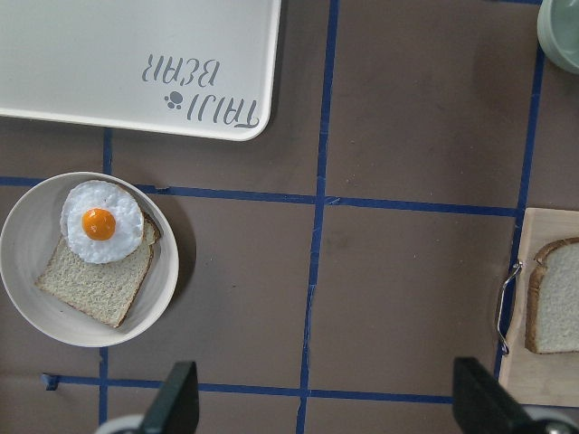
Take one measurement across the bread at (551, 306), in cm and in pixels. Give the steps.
Real span ≈ 13.1 cm
Endpoints: (551, 242), (551, 353)
Span in pixels = 353 - 242 = 111 px
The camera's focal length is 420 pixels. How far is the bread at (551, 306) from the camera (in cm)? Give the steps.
Distance = focal length × real span / span in pixels = 420 × 13.1 / 111 = 49.6 cm
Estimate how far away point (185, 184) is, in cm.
48.2
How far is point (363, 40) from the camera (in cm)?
46.6
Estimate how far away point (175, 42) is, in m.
0.462
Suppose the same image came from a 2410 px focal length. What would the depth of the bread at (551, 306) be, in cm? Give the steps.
Distance = focal length × real span / span in pixels = 2410 × 13.1 / 111 = 284.4 cm
